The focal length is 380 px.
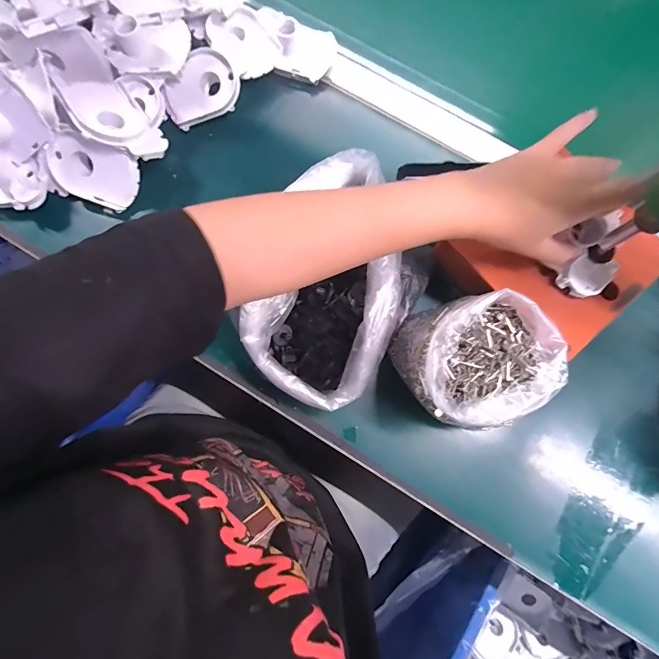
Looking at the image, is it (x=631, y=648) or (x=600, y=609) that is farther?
(x=631, y=648)

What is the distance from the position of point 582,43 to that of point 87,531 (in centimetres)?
196.4

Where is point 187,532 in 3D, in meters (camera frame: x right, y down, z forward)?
(-0.078, 0.111, 0.207)

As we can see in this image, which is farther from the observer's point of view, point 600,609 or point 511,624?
point 511,624

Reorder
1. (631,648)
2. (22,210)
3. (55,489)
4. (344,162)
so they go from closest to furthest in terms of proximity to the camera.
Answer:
(55,489) < (344,162) < (22,210) < (631,648)

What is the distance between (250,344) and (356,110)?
12.59 inches

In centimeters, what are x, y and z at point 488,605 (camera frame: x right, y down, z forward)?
(19.8, 34.4, 47.0)

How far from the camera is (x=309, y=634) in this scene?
0.20m

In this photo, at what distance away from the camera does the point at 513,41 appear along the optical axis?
1.43 metres

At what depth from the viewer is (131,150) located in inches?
14.64

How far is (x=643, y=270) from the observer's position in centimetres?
33.0

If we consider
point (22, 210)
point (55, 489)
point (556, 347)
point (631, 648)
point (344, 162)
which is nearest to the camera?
point (55, 489)

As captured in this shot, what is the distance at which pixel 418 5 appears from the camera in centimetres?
131.2

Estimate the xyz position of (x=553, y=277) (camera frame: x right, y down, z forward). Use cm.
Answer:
(19.3, -4.5, 32.5)

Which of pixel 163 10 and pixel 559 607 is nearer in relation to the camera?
pixel 163 10

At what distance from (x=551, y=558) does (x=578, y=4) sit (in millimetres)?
1748

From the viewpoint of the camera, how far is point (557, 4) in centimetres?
133.3

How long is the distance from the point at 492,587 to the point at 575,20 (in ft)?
5.81

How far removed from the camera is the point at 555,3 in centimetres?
133.8

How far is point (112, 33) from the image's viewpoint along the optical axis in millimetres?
383

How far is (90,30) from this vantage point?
1.278 ft

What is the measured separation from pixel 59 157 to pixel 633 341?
0.66 metres

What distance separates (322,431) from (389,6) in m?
1.55
